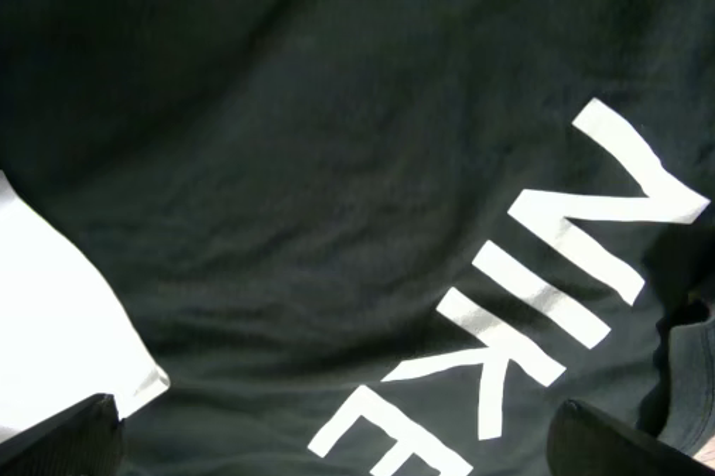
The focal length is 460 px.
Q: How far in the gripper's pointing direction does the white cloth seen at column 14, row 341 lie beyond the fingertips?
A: 11.9 centimeters
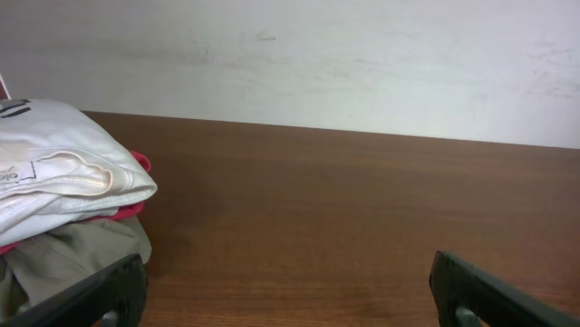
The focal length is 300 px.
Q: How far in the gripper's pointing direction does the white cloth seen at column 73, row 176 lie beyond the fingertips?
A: 14.5 centimeters
